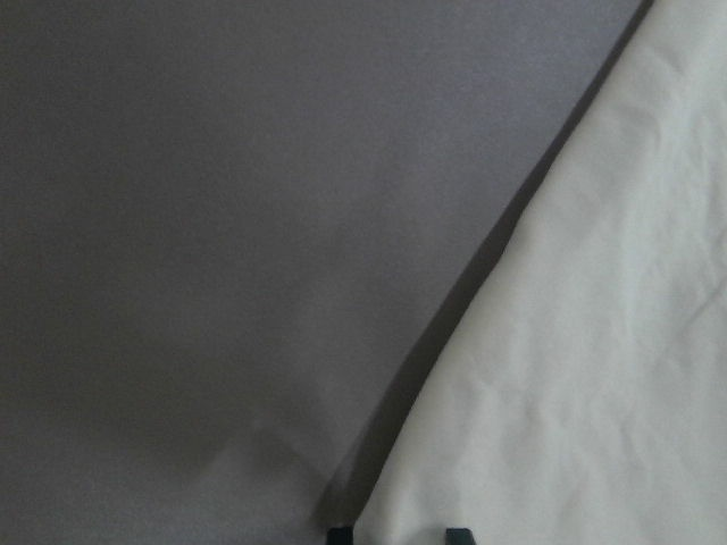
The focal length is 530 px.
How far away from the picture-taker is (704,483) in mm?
224

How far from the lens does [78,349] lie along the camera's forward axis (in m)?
0.125

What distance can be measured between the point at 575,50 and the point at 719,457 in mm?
183

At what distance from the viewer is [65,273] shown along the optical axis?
0.122 metres

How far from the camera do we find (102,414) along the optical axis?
0.129 metres

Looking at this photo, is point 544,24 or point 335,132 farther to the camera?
point 544,24

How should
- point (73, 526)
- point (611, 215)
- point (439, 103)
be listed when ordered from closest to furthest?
point (73, 526)
point (439, 103)
point (611, 215)

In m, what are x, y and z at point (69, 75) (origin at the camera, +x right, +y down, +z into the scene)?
(-0.065, -0.044, 0.116)

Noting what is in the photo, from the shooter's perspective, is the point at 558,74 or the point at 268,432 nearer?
the point at 268,432

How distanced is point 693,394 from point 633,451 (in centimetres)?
3.9

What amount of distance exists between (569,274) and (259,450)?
0.115 meters

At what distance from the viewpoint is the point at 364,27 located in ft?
0.466

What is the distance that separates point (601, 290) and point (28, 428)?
17.7 centimetres

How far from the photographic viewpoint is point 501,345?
0.558ft

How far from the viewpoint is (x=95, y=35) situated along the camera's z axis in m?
0.117

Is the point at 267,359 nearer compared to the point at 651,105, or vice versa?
the point at 267,359

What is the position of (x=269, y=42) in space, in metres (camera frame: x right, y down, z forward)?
(-0.024, -0.059, 0.133)

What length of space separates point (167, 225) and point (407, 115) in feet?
0.237

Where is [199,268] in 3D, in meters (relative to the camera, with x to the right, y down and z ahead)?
(-0.042, -0.002, 0.134)

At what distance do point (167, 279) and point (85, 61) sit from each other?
52 millimetres

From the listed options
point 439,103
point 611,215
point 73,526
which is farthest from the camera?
point 611,215

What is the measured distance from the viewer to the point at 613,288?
0.622ft

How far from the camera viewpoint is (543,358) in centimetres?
17.8
